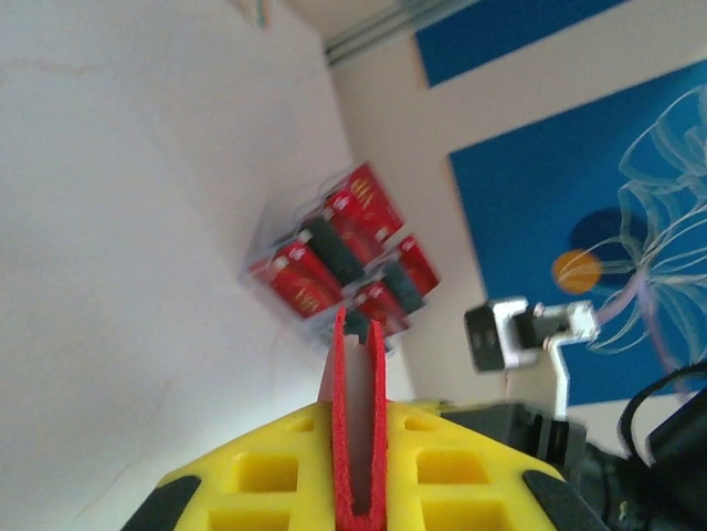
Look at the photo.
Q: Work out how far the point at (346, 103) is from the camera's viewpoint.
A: About 29.7in.
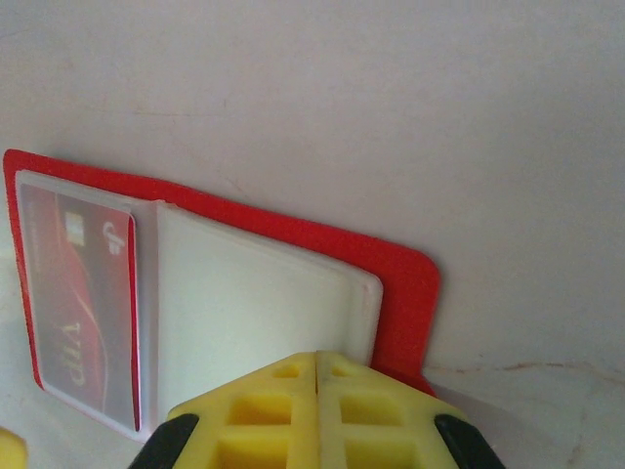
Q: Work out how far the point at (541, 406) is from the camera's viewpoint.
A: About 3.0in.
